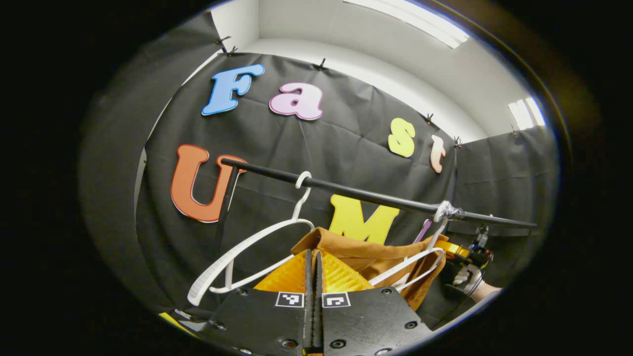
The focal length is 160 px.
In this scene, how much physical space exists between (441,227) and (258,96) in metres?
0.706

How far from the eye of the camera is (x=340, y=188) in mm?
213

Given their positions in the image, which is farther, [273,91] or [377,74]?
[377,74]

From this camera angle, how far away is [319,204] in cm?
54.4

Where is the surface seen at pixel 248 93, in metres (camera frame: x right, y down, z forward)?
(-0.265, -0.398, 0.499)

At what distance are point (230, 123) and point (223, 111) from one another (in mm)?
73

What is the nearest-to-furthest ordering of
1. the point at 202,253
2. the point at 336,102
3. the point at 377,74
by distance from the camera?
the point at 202,253 < the point at 336,102 < the point at 377,74

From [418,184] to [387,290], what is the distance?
774mm

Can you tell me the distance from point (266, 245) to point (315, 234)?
41.7cm

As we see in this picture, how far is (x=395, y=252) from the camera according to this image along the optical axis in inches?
6.50

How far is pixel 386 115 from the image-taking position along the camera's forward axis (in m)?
0.650

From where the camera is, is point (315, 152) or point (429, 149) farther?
point (429, 149)

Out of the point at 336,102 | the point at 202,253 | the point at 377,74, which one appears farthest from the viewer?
the point at 377,74

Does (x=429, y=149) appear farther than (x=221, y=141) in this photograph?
Yes

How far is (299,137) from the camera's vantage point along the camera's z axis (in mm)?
552

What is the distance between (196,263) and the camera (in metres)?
0.423

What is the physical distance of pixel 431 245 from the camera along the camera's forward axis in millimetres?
166

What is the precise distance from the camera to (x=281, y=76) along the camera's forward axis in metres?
0.535

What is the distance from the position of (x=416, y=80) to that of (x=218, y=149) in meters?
1.849

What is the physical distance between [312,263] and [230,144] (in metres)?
0.532

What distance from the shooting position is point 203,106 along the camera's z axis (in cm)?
44.7

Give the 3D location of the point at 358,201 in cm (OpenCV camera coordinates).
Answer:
(16.1, 8.5, 56.1)

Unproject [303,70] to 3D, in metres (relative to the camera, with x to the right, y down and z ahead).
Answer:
(-0.053, -0.582, 0.561)
